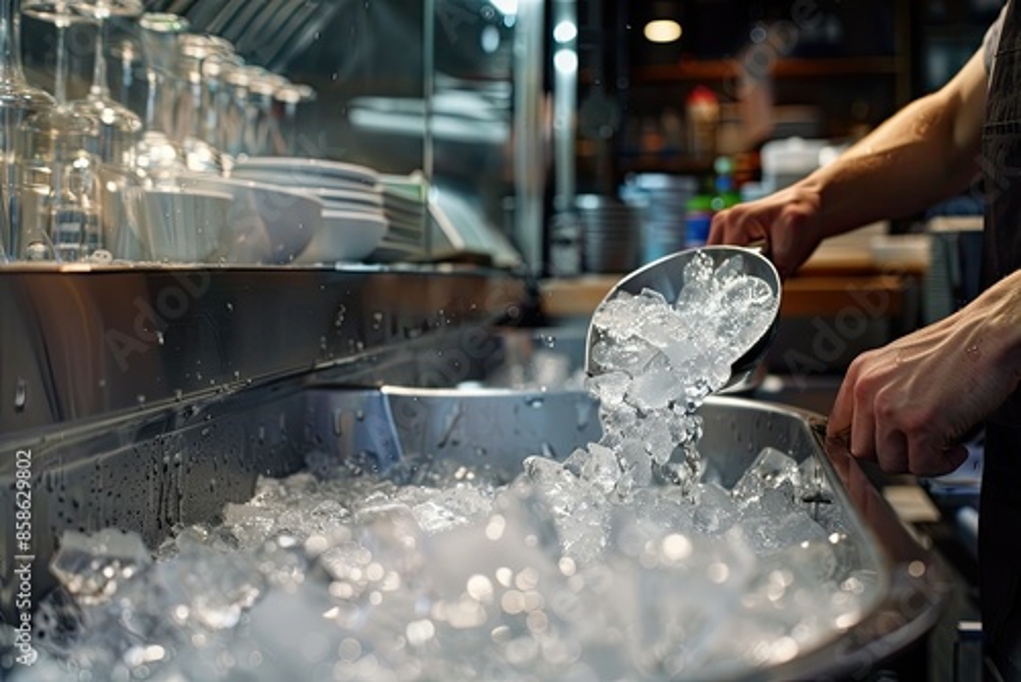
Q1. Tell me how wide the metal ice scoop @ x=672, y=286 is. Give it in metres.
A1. 0.12 metres.

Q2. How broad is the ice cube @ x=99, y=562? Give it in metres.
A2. 0.04 metres.

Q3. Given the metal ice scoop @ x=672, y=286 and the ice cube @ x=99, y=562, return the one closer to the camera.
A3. The ice cube.

